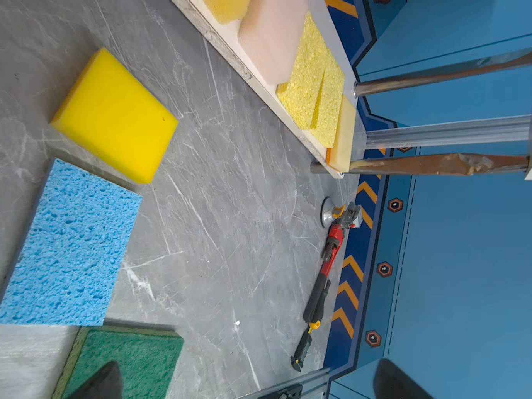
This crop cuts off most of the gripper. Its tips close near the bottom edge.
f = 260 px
Question: side-to-side offset of the bright yellow sponge at [323, 126] from fingertips
Tell me briefly.
Answer: Something like 12.6 cm to the right.

Question: how much further does the gripper need to advance to be level with the bright yellow sponge at [323, 126]
Tell me briefly.
Answer: Approx. 37.5 cm.

